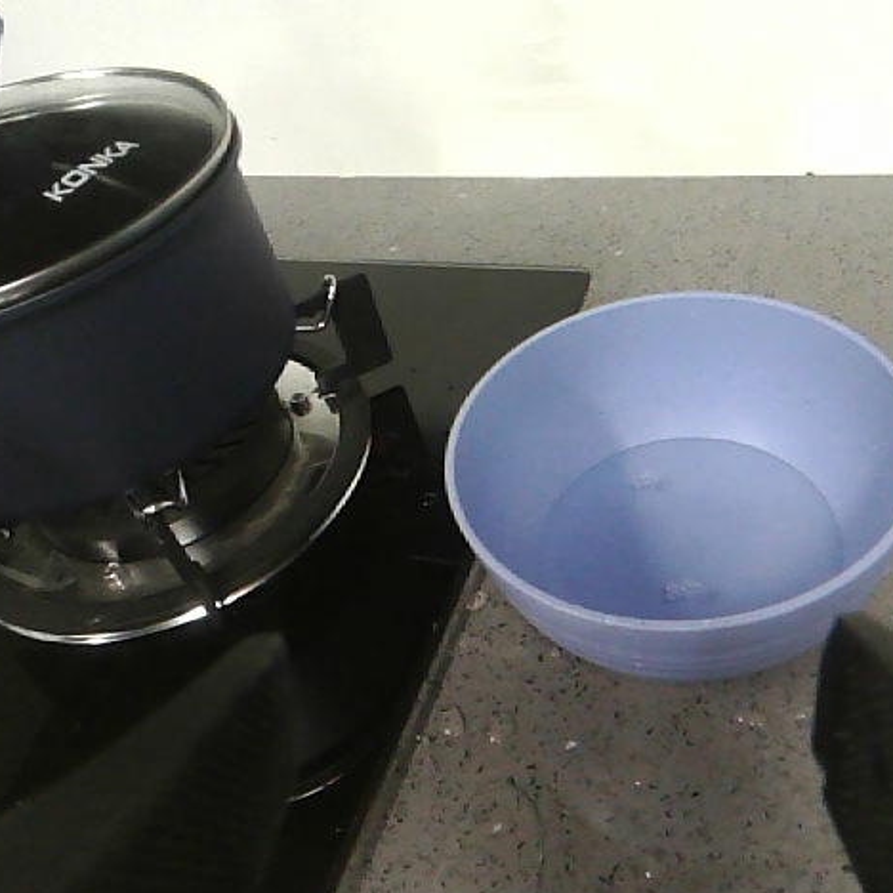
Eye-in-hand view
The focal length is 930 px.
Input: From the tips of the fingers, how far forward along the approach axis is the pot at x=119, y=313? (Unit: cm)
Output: 18.1 centimeters forward.
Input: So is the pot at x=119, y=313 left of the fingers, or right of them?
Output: My answer: left.
